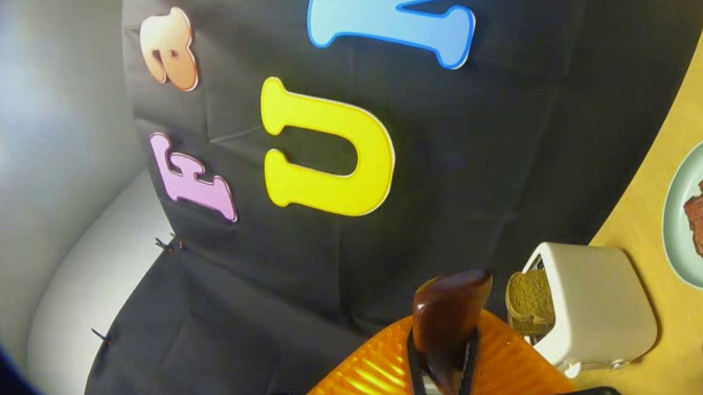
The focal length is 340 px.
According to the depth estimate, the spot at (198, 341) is 98.9 cm from the camera.
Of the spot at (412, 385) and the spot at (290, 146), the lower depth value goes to the spot at (412, 385).
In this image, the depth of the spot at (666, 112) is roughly 36.0 cm.
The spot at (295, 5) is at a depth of 51.7 cm.
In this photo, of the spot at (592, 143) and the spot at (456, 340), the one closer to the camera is the spot at (456, 340).
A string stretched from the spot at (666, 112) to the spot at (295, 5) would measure 70.3 cm.
